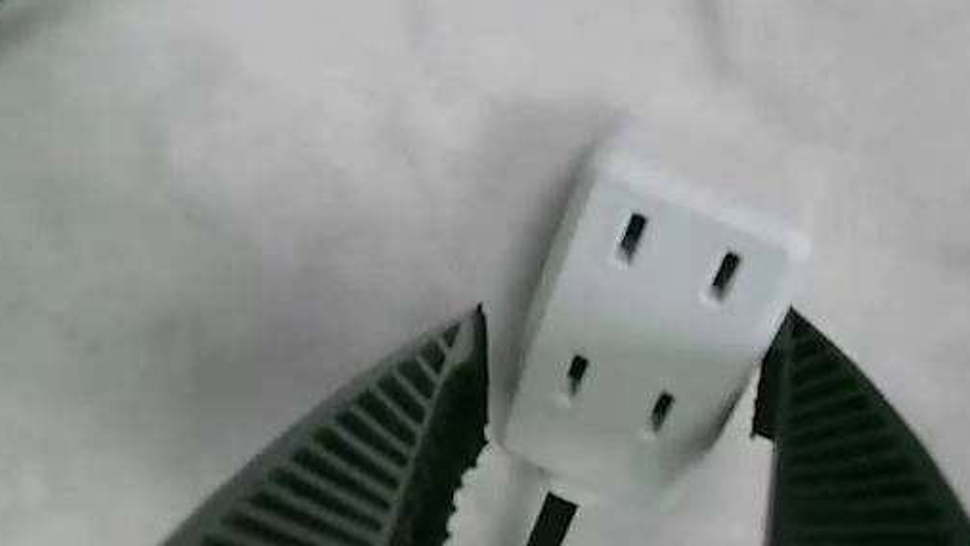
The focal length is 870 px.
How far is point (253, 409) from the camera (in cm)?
13.1
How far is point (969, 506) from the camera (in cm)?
13.9
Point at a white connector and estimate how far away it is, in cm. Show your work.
Position in the image: (662, 297)
Edge pixels: (538, 290), (743, 390)
Size in the image = sqrt((743 - 538)^2 + (390 - 290)^2) = 228 px
Actual size: about 3.0 cm
Distance from the camera = focal length * actual size / size in the image = 870 * 3.0 / 228 = 11.4 cm
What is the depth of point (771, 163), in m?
0.11
